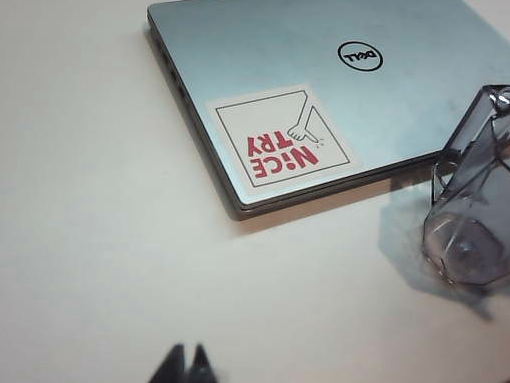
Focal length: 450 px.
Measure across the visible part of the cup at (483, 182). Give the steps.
Real span ~ 12.7 cm
Edges: (483, 86), (483, 285)
Apparent span = 285 - 86 = 199 px
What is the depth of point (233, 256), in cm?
29.3
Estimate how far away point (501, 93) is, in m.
0.269
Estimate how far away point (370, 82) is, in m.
0.382
